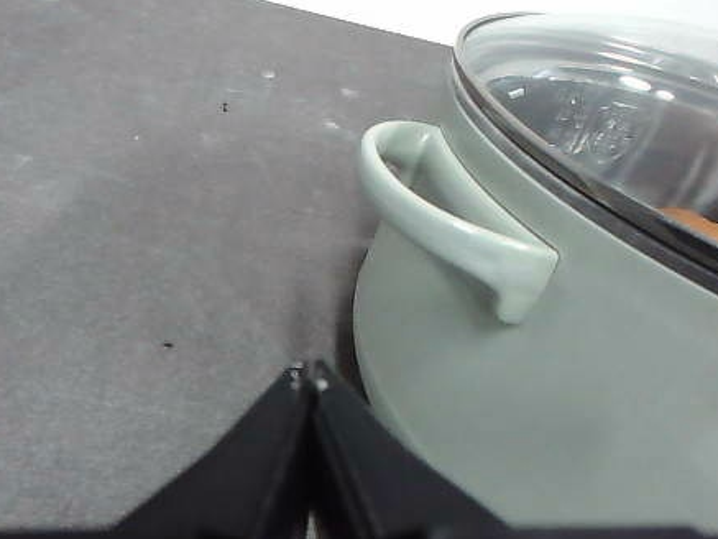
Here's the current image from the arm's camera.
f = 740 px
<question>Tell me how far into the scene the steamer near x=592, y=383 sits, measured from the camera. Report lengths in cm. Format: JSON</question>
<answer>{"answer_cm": 20.0}</answer>
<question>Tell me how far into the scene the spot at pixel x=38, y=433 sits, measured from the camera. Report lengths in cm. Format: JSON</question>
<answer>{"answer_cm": 25.4}</answer>
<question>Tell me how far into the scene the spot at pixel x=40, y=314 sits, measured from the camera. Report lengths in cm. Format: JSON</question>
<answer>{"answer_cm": 29.8}</answer>
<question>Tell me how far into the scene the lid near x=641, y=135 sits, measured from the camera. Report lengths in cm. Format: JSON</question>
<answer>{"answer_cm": 33.3}</answer>
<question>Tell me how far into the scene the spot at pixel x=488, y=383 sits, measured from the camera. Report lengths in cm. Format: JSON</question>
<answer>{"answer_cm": 22.2}</answer>
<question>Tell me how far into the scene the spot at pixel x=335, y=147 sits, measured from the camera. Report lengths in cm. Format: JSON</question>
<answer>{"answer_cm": 49.6}</answer>
